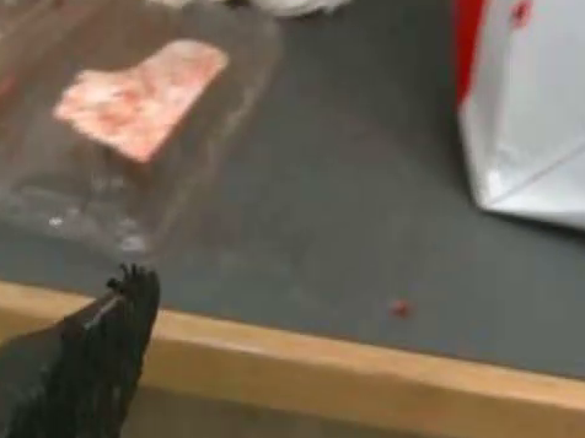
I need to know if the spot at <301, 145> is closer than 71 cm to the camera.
yes
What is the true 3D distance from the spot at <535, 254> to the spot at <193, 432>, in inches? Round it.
Just about 39 in.
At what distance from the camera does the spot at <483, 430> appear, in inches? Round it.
Depth: 9 in.
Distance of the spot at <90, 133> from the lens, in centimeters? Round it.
About 32 cm.
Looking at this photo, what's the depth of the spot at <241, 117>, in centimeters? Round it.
The spot at <241, 117> sits about 35 cm away.
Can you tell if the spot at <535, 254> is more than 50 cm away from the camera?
no
